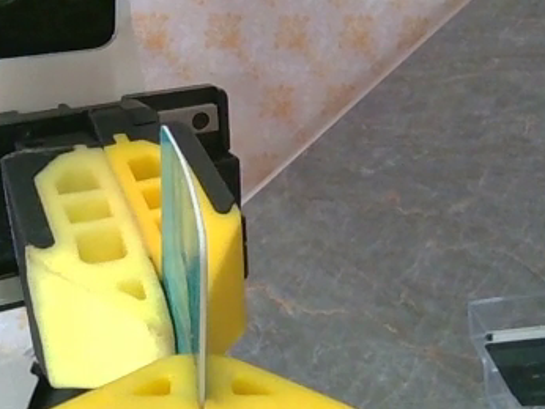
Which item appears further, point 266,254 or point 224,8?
point 224,8

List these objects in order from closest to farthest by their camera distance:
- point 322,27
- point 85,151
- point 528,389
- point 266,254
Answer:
point 85,151 < point 528,389 < point 266,254 < point 322,27

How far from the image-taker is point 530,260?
1.624ft

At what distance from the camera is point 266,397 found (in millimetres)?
79

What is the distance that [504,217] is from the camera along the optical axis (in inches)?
21.01

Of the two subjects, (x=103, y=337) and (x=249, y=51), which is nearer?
(x=103, y=337)

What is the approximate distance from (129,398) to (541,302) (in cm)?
44.5

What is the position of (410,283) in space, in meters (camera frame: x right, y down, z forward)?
(0.115, 0.066, 0.543)

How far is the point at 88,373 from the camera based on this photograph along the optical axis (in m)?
0.13

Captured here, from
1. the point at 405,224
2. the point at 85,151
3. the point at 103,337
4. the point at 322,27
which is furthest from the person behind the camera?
the point at 322,27

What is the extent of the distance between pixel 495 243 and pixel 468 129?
148 millimetres

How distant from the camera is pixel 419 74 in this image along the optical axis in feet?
2.42

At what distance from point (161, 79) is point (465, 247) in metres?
0.41

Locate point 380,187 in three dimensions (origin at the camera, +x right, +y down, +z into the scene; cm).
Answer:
(10.9, -1.8, 64.6)

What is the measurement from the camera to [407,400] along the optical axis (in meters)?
0.47

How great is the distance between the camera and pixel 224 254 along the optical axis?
0.14m

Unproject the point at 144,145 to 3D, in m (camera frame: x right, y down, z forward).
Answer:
(-0.034, -0.016, 0.160)

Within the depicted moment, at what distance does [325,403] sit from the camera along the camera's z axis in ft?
0.26

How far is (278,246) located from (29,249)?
21.73 inches

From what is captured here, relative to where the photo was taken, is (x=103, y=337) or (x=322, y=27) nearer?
(x=103, y=337)

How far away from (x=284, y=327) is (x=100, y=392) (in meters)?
0.52

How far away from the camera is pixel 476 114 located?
0.64 m

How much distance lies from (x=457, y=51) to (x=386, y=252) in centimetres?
28.6
